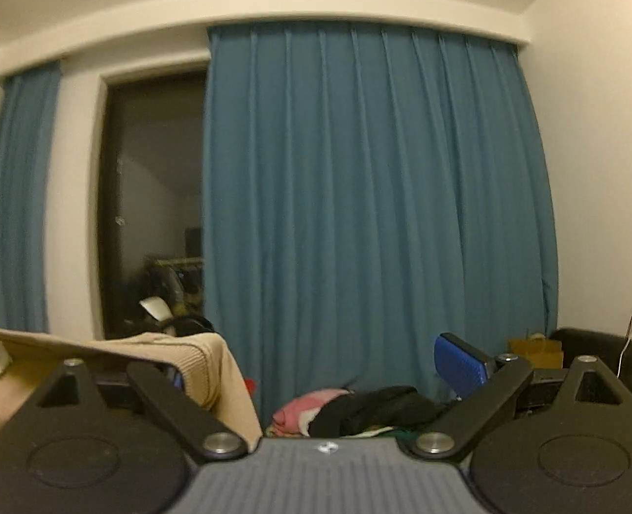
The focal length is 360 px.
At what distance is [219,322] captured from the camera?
58.92 inches

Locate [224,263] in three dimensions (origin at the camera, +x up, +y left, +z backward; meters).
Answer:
(-0.028, 0.390, -1.522)

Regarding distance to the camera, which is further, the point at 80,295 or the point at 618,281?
the point at 80,295

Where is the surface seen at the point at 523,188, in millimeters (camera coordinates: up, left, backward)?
(344, -1038, -1588)

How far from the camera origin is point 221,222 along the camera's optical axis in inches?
60.07

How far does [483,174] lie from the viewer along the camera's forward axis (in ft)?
5.259

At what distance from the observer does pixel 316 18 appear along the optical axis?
1592 millimetres

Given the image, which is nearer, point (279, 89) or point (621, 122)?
point (621, 122)

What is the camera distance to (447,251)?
1554 millimetres

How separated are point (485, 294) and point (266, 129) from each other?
1.277 metres

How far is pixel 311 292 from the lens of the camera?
157.4 centimetres

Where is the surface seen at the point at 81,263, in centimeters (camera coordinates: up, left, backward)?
(-3.5, 120.6, -158.6)

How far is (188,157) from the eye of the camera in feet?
5.814

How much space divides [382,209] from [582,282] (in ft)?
3.429

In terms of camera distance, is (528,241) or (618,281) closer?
(618,281)

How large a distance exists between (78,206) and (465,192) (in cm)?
194.5

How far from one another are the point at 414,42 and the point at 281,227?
1.197 m

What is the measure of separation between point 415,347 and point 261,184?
99.1 centimetres

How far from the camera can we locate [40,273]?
59.23 inches

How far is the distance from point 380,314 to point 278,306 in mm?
445

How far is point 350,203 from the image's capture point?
1590 mm
